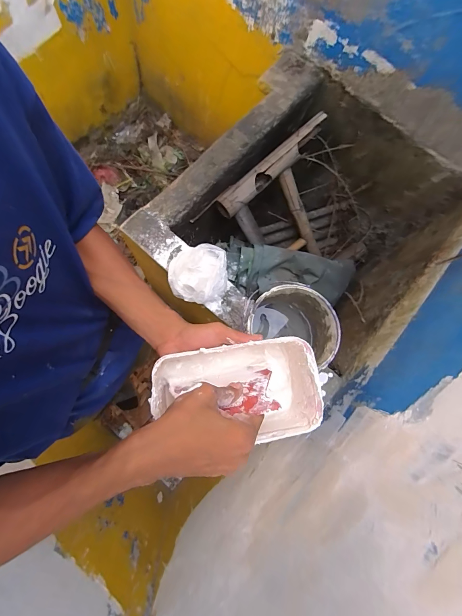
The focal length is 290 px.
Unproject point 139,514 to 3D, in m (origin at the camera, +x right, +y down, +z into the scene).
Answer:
(-0.324, 0.707, 0.980)

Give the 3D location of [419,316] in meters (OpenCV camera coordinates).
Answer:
(0.443, 0.021, 0.758)

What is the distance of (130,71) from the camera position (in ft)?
4.826

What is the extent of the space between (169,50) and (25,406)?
1667 millimetres

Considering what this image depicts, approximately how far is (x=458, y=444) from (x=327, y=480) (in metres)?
0.229

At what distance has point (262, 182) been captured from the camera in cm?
103.4

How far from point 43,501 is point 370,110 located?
50.92 inches

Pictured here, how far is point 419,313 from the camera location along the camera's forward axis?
2.507ft

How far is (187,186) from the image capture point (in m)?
0.861

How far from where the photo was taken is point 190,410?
0.259 meters

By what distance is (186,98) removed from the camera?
1.522m

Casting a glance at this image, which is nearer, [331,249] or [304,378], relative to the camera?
[304,378]

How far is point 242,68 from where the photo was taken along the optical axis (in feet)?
3.846

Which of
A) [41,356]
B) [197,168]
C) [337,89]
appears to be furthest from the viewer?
[337,89]

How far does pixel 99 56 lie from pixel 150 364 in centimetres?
148.2

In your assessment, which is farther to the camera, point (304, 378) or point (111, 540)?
point (111, 540)

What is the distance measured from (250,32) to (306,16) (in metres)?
0.222

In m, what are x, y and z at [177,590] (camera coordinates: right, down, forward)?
(-0.132, 0.661, 0.680)

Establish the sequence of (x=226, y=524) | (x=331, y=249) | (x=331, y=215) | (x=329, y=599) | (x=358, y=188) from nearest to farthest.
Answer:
(x=329, y=599)
(x=226, y=524)
(x=358, y=188)
(x=331, y=215)
(x=331, y=249)

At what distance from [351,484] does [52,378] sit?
0.485 m

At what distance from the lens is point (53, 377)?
1.211 ft

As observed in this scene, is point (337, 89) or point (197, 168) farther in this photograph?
point (337, 89)

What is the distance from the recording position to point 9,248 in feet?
0.763
